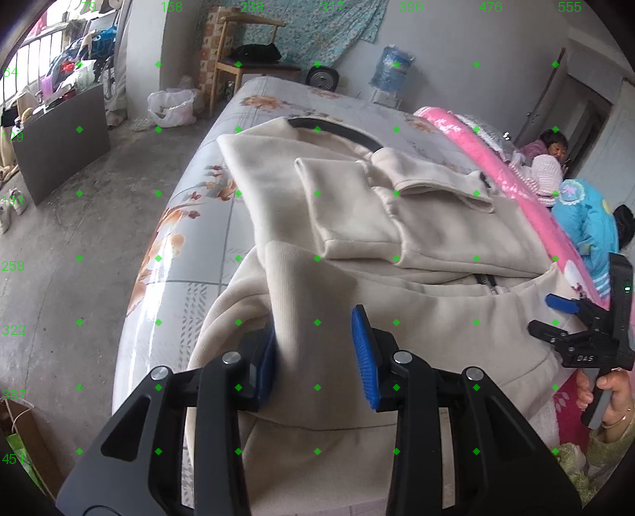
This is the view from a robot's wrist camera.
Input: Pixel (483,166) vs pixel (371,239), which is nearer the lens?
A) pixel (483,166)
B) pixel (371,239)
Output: B
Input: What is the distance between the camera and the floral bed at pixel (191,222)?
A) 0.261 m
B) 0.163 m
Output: B
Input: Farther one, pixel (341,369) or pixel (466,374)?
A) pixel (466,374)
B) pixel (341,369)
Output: B
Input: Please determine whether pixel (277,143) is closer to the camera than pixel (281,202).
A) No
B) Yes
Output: A
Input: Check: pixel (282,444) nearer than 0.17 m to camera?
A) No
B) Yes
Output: B
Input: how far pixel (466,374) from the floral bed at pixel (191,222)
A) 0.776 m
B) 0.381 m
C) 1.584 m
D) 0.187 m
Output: D
